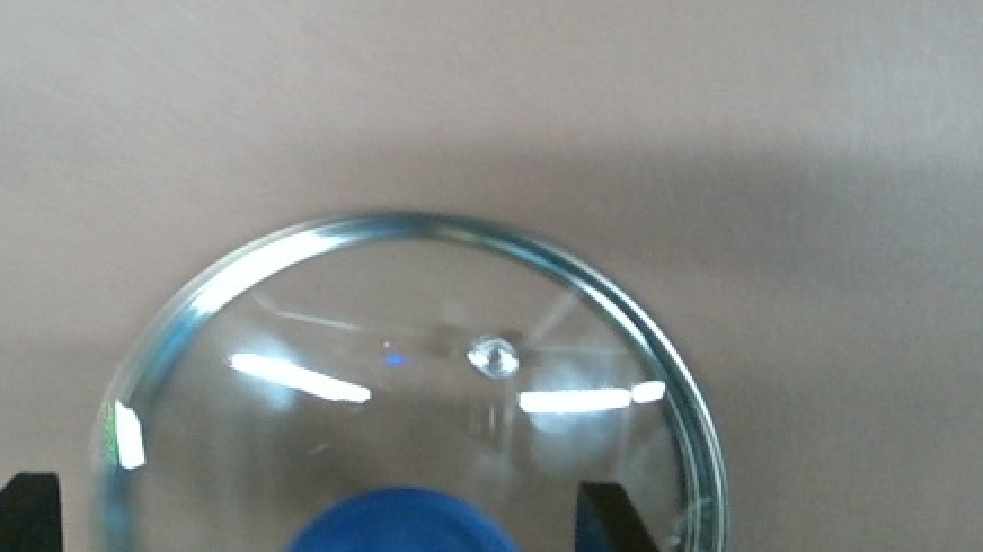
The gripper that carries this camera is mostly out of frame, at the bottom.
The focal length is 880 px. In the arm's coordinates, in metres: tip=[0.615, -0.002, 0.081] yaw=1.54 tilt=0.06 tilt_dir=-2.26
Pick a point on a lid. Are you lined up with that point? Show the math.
Lid: at (355, 426)
Where the gripper would land: (351, 406)
Error right in the picture ≈ 0.001 m
Error up in the picture ≈ -0.006 m
Picture right, in the arm's axes = (cos(yaw), sin(yaw)) = (cos(1.54), sin(1.54)) = (0.031, 1.000)
Picture up, in the arm's axes = (-sin(yaw), cos(yaw)) = (-1.000, 0.031)
Move = error right × picture right + error up × picture up = 0.001 × (0.031, 1.000) + (-0.006) × (-1.000, 0.031) = (0.006, 0.001) m
New position = tip + move = (0.615, -0.002) + (0.006, 0.001) = (0.621, -0.001) m
Length of the move = √(0.006² + 0.001²) = 0.006 m
Lined up (within 0.02 m)? 0.006 < 0.02, so yes
